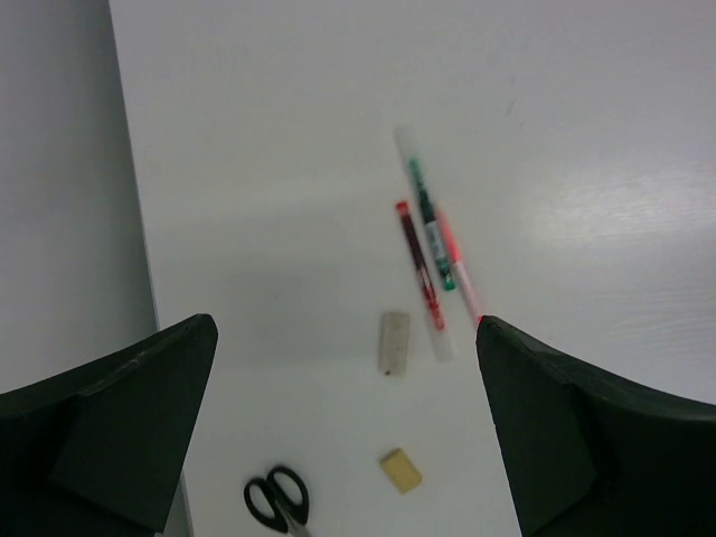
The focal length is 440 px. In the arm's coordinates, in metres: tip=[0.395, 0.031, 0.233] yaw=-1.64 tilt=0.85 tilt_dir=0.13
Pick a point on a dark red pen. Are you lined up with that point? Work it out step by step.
Dark red pen: at (423, 276)
Going straight down, the gripper lands at: (414, 277)
Gap right in the picture: about 0.008 m
Gap up in the picture: about 0.001 m
Picture right, in the arm's axes = (cos(yaw), sin(yaw)) = (cos(-1.64), sin(-1.64)) = (-0.069, -0.998)
Picture up, in the arm's axes = (-sin(yaw), cos(yaw)) = (0.998, -0.069)
Move = gap right * picture right + gap up * picture up = 0.008 * (-0.069, -0.998) + 0.001 * (0.998, -0.069) = (0.000, -0.008) m
New position = tip + move = (0.395, 0.031) + (0.000, -0.008) = (0.395, 0.023) m
Length of the move = sqrt(0.000^2 + (-0.008)^2) = 0.008 m
Lined up (within 0.02 m)? 0.008 < 0.02, so yes
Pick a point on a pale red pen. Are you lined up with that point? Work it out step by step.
Pale red pen: at (455, 256)
Going straight down, the gripper lands at: (414, 277)
Gap right in the picture: about 0.035 m
Gap up in the picture: about 0.017 m
Picture right, in the arm's axes = (cos(yaw), sin(yaw)) = (cos(-1.64), sin(-1.64)) = (-0.069, -0.998)
Picture up, in the arm's axes = (-sin(yaw), cos(yaw)) = (0.998, -0.069)
Move = gap right * picture right + gap up * picture up = 0.035 * (-0.069, -0.998) + 0.017 * (0.998, -0.069) = (0.015, -0.036) m
New position = tip + move = (0.395, 0.031) + (0.015, -0.036) = (0.410, -0.005) m
Length of the move = sqrt(0.015^2 + (-0.036)^2) = 0.039 m
Lined up (within 0.02 m)? 0.039 >= 0.02, so no
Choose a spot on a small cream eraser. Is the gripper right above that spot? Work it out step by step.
Small cream eraser: at (398, 469)
Going straight down, the gripper lands at: (414, 277)
Gap right in the picture: about -0.012 m
Gap up in the picture: about -0.169 m
Picture right, in the arm's axes = (cos(yaw), sin(yaw)) = (cos(-1.64), sin(-1.64)) = (-0.069, -0.998)
Picture up, in the arm's axes = (-sin(yaw), cos(yaw)) = (0.998, -0.069)
Move = gap right * picture right + gap up * picture up = -0.012 * (-0.069, -0.998) + (-0.169) * (0.998, -0.069) = (-0.168, 0.024) m
New position = tip + move = (0.395, 0.031) + (-0.168, 0.024) = (0.227, 0.055) m
Length of the move = sqrt((-0.168)^2 + 0.024^2) = 0.170 m
Lined up (within 0.02 m)? 0.170 >= 0.02, so no
